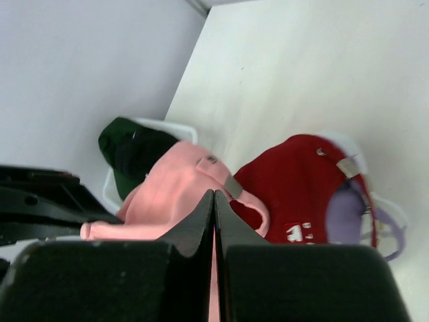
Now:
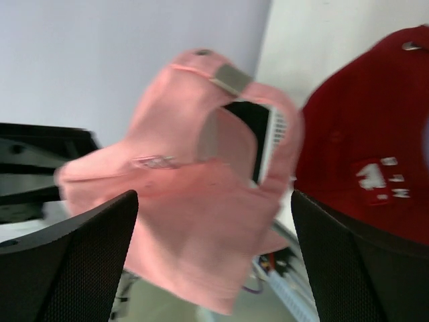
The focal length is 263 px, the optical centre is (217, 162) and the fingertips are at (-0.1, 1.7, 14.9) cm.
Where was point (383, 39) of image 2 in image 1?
[302, 138]
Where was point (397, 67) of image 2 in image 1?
[313, 164]
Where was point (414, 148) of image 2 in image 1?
[320, 219]
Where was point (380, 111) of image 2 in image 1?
[303, 192]
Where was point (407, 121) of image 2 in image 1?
[318, 201]
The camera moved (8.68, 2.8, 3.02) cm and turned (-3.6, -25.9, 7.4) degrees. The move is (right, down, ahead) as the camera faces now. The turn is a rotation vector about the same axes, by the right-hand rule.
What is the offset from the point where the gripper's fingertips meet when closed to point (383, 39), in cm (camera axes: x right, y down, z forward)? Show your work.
Match in image 1: (302, 138)
Lens distortion: small
Without the rotation = (302, 138) rotated by (3.6, 25.9, -7.4) degrees = (464, 87)
Disparity in x = 464 − 383 = 81 px
Pixels from centre = 464 − 217 = 247 px
Depth = (focal length × move right − pixels from centre × move ahead) ÷ disparity = (263 × 8.68 − 247 × 3.02) ÷ 81 = (2282.84 − 745.94) ÷ 81 = 1536.9 ÷ 81 = 19.0 cm
Right of the camera ≈ 12.2 cm
Down from the camera ≈ -9.0 cm
From the fingertips = (right, down, depth) − fingertips = (12.2, -9.0, 19.0) − (-0.1, 1.7, 14.9) = (12.3, -10.7, 4.1) cm
Between the fingers? no
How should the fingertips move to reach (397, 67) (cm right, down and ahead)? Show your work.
Match in image 1: (313, 164)
Lens distortion: small
Without the rotation = (313, 164) rotated by (3.6, 25.9, -7.4) degrees = (487, 119)
Disparity in x = 487 − 397 = 90 px
Pixels from centre = 487 − 217 = 270 px
Depth = (focal length × move right − pixels from centre × move ahead) ÷ disparity = (263 × 8.68 − 270 × 3.02) ÷ 90 = (2282.84 − 815.4) ÷ 90 = 1467.44 ÷ 90 = 16.3 cm
Right of the camera ≈ 11.3 cm
Down from the camera ≈ -6.0 cm
From the fingertips = (right, down, depth) − fingertips = (11.3, -6.0, 16.3) − (-0.1, 1.7, 14.9) = (11.4, -7.7, 1.4) cm
Between the fingers? no
